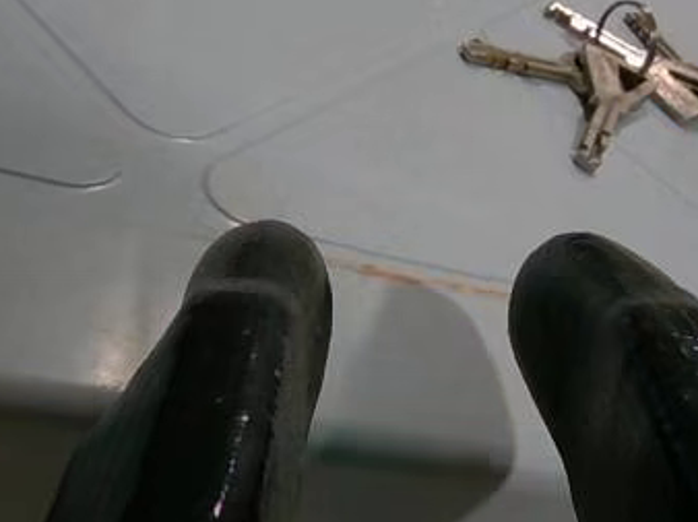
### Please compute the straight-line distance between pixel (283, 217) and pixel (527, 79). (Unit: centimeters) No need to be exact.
11 cm

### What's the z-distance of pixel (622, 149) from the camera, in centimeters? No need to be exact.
21 cm

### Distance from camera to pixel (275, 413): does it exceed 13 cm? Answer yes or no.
no

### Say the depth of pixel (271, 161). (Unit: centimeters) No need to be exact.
15 cm

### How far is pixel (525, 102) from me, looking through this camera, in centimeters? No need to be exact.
21 cm

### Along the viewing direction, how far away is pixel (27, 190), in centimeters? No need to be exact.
13 cm

